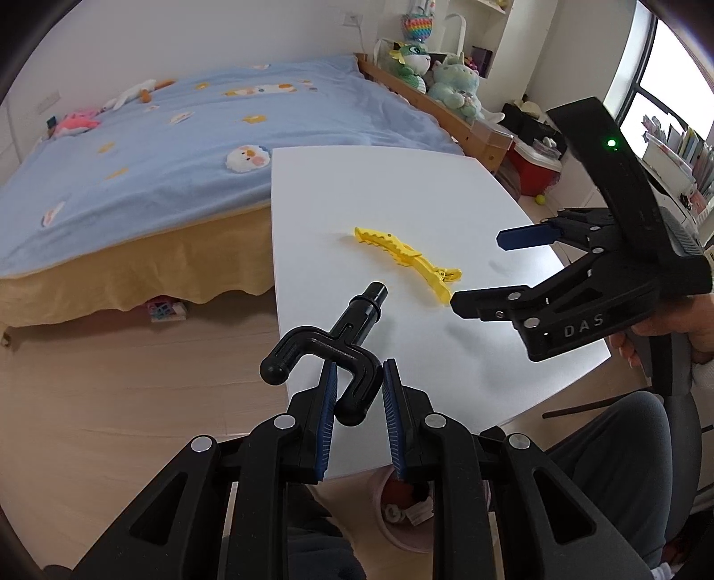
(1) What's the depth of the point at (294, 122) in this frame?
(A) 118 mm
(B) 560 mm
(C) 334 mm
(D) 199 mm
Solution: B
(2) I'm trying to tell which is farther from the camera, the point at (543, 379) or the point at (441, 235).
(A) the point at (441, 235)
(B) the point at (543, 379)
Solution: A
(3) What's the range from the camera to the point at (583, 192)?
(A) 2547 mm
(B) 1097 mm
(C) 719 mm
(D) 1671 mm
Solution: B
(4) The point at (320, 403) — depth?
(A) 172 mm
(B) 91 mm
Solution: B
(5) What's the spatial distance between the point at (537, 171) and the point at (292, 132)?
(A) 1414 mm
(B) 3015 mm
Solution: A
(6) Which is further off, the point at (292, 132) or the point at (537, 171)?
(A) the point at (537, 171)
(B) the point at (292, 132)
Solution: A
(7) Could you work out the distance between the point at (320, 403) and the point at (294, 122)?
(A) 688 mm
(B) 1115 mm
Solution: A
